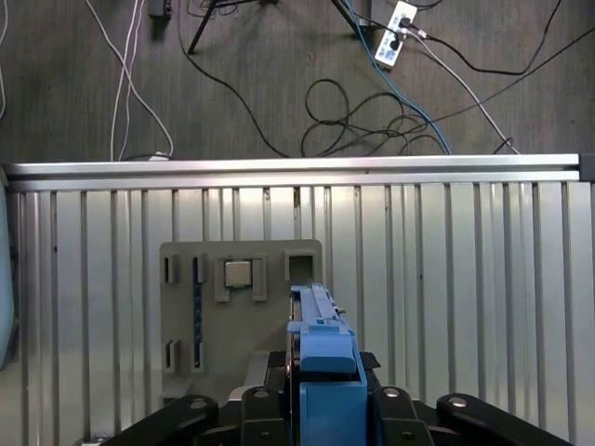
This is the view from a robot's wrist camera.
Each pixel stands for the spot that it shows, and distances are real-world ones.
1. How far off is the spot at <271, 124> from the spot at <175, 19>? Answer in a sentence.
That's roughly 526 millimeters.
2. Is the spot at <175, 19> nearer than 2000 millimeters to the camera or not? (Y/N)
Y
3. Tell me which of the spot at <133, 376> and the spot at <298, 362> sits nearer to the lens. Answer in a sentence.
The spot at <298, 362> sits closer.
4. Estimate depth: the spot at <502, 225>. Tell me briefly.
Roughly 488 millimeters.
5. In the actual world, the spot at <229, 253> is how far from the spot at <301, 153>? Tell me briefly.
Somewhere around 925 millimeters.
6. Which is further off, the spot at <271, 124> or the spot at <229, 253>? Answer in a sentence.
The more distant is the spot at <271, 124>.
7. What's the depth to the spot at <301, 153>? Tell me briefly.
Maybe 1341 millimeters.
